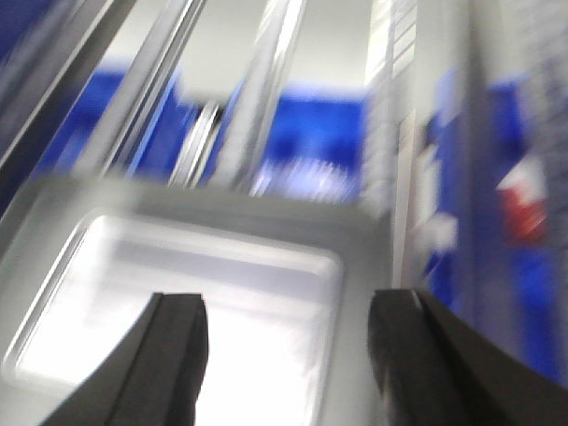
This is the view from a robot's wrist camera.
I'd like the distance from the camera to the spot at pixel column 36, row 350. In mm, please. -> I'd estimate 376mm.
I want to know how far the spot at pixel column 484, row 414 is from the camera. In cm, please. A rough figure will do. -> 7cm from the camera.
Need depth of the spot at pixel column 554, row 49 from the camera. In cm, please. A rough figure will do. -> 55cm.
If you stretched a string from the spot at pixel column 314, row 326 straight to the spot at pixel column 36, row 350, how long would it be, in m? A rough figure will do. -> roughly 0.22m
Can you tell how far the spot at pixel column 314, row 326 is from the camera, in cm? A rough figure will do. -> 36cm, roughly.
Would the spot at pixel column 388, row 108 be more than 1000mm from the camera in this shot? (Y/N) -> N.
